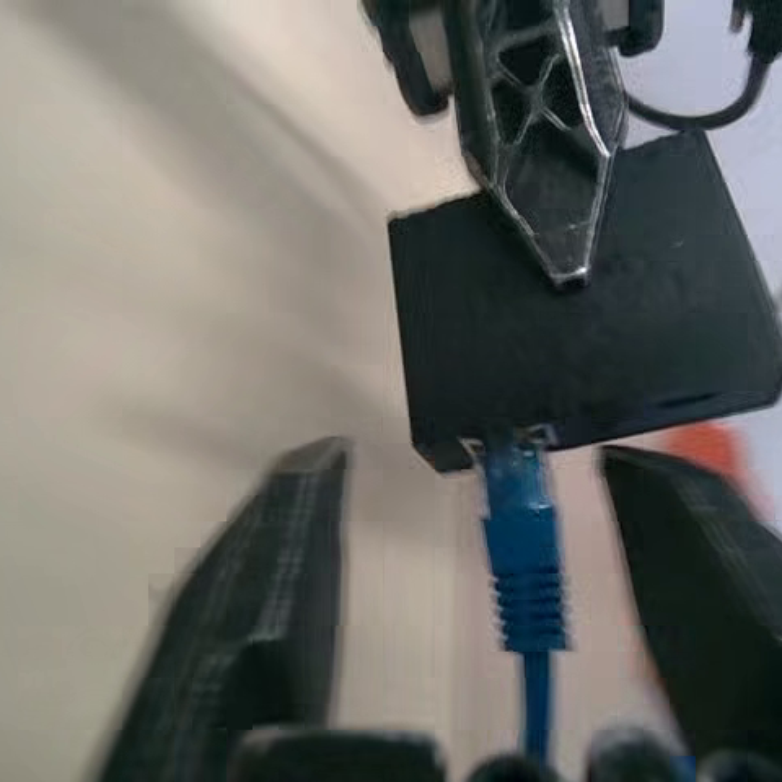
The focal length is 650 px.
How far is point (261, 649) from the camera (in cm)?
6.0
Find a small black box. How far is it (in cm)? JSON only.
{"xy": [672, 341], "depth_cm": 10.2}
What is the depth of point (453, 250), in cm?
11.6
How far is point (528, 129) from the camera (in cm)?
11.2
